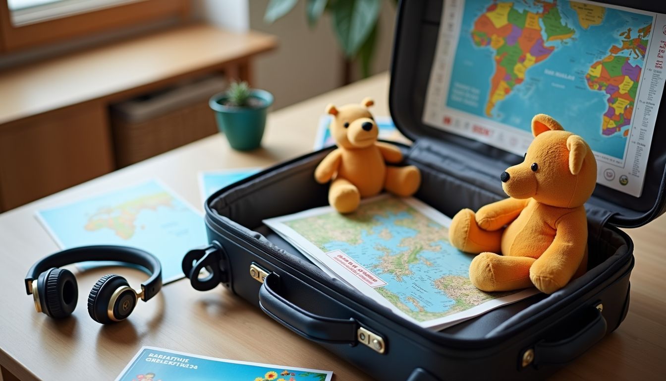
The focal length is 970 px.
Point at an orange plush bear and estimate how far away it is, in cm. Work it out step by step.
Position in the image: (532, 217)
Edge pixels: (494, 290), (577, 135)
Size in the image = sqrt((577 - 494)^2 + (290 - 135)^2) = 176 px
Real size ≈ 20.8 cm
Distance = focal length * real size / size in the image = 970 * 20.8 / 176 = 114.6 cm
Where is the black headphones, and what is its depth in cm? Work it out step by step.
Position in the image: (104, 291)
Edge pixels: (25, 287), (161, 279)
Size in the image = sqrt((161 - 25)^2 + (287 - 279)^2) = 136 px
Real size ≈ 16.6 cm
Distance = focal length * real size / size in the image = 970 * 16.6 / 136 = 118.4 cm
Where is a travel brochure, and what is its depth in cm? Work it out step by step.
Position in the image: (393, 259)
Edge pixels: (263, 221), (535, 293)
Size in the image = sqrt((535 - 263)^2 + (293 - 221)^2) = 281 px
Real size ≈ 36.1 cm
Distance = focal length * real size / size in the image = 970 * 36.1 / 281 = 124.6 cm
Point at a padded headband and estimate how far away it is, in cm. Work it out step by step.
Position in the image: (102, 256)
Edge pixels: (33, 264), (161, 267)
Size in the image = sqrt((161 - 33)^2 + (267 - 264)^2) = 128 px
Real size ≈ 17.0 cm
Distance = focal length * real size / size in the image = 970 * 17.0 / 128 = 128.8 cm
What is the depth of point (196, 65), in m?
2.169
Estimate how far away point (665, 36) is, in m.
1.204
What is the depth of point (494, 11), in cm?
138.9
